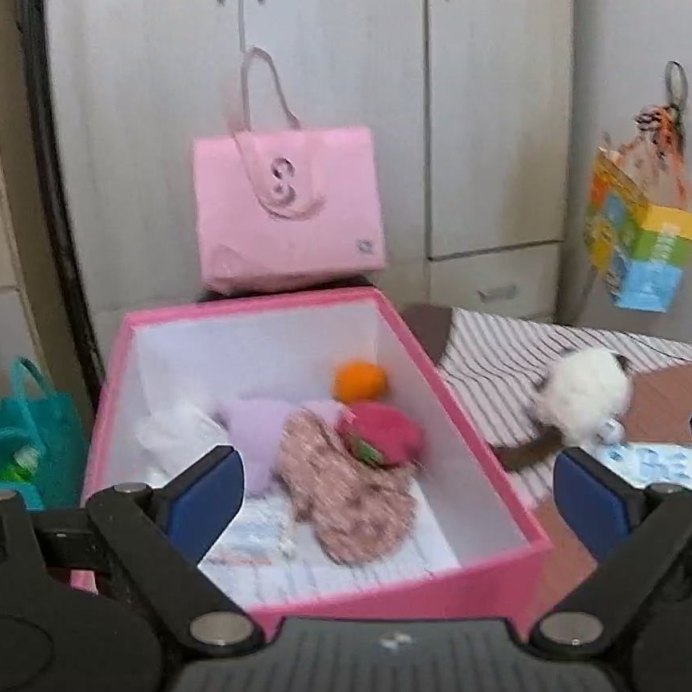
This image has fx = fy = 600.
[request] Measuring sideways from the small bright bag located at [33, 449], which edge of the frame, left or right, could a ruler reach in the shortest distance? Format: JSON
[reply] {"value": "left"}
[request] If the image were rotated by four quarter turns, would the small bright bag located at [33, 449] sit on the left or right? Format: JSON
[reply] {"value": "left"}
